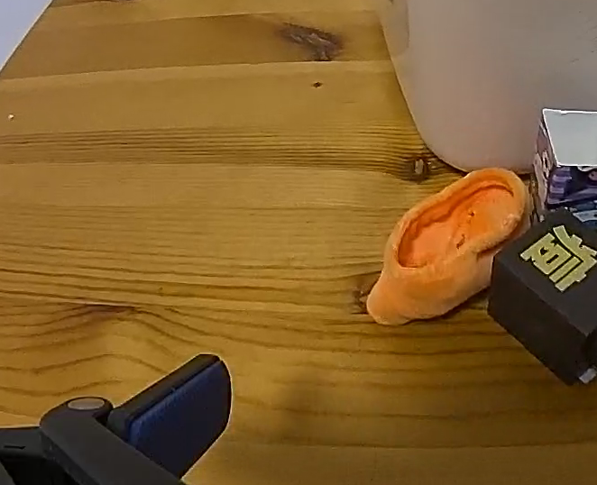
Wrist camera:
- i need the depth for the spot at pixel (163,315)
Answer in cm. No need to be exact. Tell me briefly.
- Seen from the camera, the spot at pixel (163,315) lies at a depth of 24 centimetres.
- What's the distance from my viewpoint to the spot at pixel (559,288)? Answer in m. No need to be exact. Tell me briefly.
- The spot at pixel (559,288) is at a depth of 0.18 metres.
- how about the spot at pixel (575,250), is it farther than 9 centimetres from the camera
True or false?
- true
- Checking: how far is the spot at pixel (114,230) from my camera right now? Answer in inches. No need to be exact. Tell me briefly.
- In this image, the depth of the spot at pixel (114,230) is roughly 11 inches.
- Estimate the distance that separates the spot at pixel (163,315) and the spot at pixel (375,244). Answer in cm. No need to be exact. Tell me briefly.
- Straight-line distance, the spot at pixel (163,315) to the spot at pixel (375,244): 8 centimetres.
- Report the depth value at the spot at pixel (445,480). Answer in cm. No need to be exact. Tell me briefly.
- Looking through the camera, the spot at pixel (445,480) is about 18 centimetres away.
